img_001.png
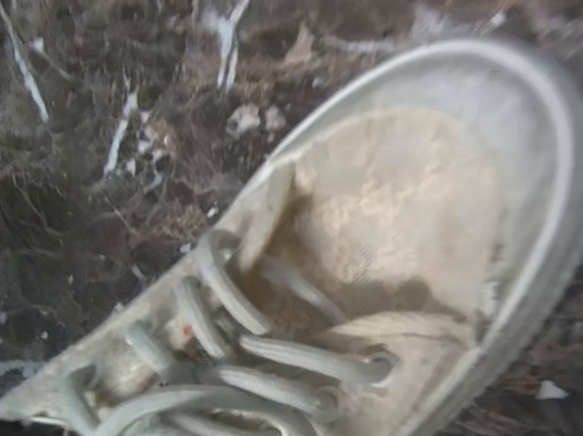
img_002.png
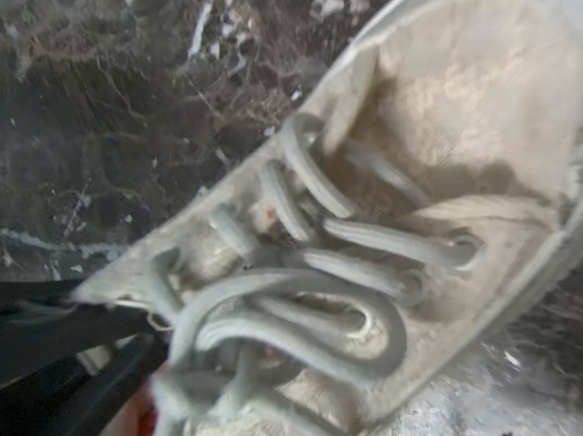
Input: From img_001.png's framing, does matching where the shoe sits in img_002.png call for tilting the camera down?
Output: Yes.
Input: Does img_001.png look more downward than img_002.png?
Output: No.
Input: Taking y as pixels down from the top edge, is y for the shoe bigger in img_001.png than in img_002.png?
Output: Yes.
